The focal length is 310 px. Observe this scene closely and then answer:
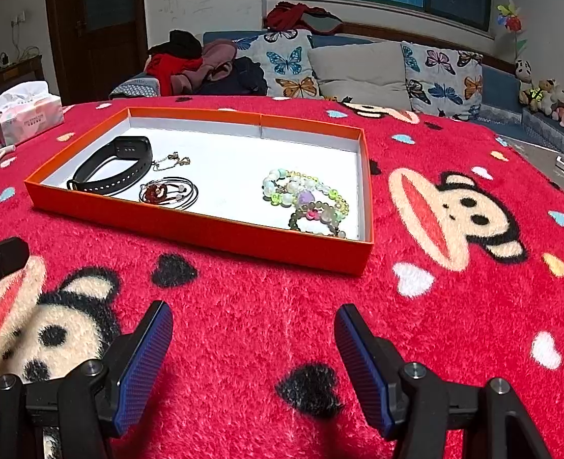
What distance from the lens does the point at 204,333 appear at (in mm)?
163

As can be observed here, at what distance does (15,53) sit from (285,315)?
3.061 meters

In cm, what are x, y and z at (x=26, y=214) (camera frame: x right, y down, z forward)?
(-24.7, -1.4, 23.0)

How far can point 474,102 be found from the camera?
1633 millimetres

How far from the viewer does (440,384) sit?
6.8cm

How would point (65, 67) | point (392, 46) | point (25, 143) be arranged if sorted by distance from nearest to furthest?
1. point (25, 143)
2. point (392, 46)
3. point (65, 67)

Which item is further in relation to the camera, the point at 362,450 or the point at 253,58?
the point at 253,58

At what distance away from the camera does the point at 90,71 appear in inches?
80.99

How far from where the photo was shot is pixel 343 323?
4.23 inches

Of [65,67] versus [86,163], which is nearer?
[86,163]

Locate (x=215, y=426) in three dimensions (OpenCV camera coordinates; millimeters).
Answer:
(-29, 91, 121)

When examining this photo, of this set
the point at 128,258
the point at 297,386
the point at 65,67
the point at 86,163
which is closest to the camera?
the point at 297,386

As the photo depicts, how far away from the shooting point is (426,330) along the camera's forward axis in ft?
0.565

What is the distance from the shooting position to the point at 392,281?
204 mm

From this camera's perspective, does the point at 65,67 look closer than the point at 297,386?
No

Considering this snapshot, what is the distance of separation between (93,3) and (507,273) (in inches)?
114.31

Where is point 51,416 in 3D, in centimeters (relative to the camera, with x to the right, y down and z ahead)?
(-5.7, 4.9, 5.3)

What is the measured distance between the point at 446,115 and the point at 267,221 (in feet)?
6.064

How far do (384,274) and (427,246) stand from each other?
0.055 metres

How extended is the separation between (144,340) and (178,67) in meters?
1.574

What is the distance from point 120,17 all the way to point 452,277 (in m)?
2.687

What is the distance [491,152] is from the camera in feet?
1.279

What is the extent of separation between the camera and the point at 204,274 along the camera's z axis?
0.653 ft
